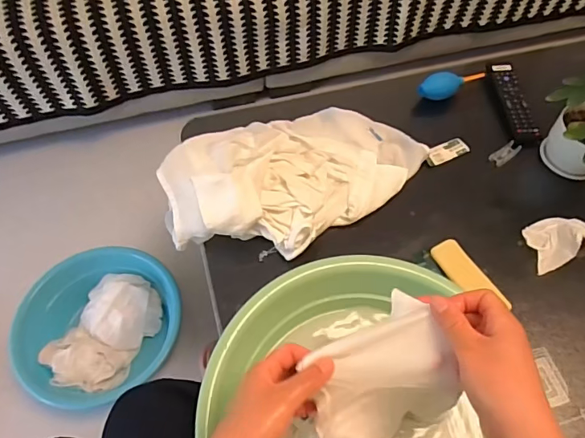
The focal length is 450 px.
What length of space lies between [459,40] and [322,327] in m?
1.18

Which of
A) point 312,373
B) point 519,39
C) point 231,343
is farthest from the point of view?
point 519,39

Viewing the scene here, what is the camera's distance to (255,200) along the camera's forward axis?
2.107 feet

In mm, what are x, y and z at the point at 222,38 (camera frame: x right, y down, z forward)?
(-182, -473, 1181)

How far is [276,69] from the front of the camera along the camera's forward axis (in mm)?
1315

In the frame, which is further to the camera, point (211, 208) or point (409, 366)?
point (211, 208)

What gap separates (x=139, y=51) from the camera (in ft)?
3.76

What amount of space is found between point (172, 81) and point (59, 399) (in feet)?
2.75

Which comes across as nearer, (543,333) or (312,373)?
(312,373)

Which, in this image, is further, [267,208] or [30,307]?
[30,307]

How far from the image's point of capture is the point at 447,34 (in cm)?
137.7

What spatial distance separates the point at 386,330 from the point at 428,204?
40.6 centimetres

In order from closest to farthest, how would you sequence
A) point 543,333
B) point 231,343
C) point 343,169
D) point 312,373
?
point 312,373
point 231,343
point 543,333
point 343,169

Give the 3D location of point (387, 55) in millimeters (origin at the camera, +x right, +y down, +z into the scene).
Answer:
(288, -495, 1364)

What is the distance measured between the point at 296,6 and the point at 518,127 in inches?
26.43

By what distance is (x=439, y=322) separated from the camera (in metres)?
0.36

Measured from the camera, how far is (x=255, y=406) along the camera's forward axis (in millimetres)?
348

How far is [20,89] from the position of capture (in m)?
1.14

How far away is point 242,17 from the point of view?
1161mm

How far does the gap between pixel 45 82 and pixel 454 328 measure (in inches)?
46.17

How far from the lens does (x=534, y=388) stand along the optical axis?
0.30 meters

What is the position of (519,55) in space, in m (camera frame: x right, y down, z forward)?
(0.437, -0.315, 0.867)

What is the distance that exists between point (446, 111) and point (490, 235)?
0.28 meters
